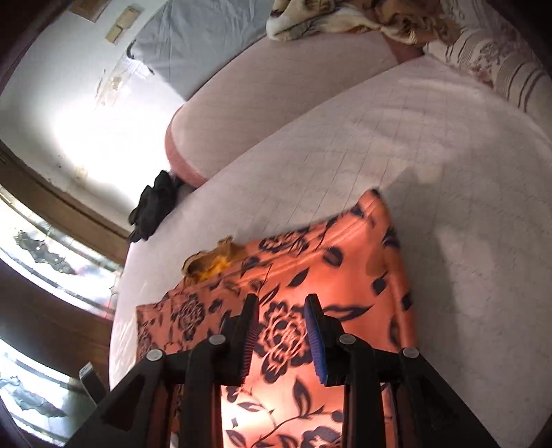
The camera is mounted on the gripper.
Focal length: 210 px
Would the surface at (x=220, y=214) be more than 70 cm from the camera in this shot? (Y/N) N
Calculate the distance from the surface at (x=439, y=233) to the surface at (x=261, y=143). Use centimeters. around 43.8 cm
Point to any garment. (x=345, y=276)
